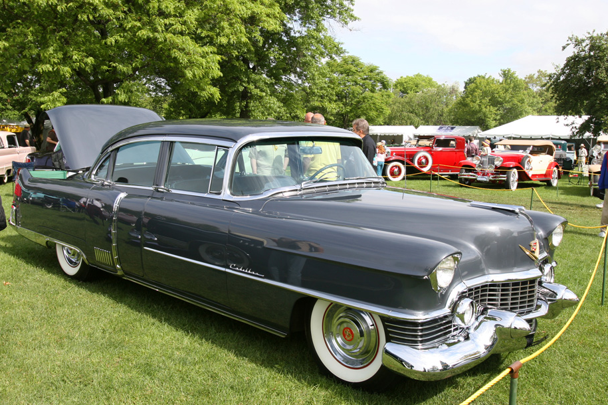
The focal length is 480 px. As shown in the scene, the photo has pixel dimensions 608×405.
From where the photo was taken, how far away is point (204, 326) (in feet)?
13.7

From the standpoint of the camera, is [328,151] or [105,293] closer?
[328,151]

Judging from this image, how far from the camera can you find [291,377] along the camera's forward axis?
130 inches

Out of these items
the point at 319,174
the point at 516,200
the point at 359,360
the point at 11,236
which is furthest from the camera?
the point at 516,200

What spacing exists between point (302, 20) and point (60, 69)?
14.2 m

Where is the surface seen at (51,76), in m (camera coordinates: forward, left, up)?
(13.59, 7.07, 3.53)

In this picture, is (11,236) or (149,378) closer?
(149,378)

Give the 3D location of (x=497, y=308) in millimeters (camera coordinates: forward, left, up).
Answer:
(3093, -1239, -679)

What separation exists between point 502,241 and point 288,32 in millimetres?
22896

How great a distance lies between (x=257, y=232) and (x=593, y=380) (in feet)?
8.27

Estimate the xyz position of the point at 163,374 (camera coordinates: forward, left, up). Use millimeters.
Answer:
(3390, 978, -1197)

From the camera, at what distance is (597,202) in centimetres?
1298

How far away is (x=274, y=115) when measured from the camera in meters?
23.3

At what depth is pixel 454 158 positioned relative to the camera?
20344mm

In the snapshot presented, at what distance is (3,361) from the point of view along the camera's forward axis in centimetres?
355

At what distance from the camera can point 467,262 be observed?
2935 millimetres

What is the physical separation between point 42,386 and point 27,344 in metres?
0.72

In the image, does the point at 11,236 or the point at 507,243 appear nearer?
the point at 507,243

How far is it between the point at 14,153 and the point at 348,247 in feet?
50.2

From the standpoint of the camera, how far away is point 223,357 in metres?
3.62

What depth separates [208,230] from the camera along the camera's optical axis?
12.1 ft

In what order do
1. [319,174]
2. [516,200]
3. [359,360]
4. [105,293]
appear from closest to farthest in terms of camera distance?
[359,360] < [319,174] < [105,293] < [516,200]

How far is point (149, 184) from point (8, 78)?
12798 mm
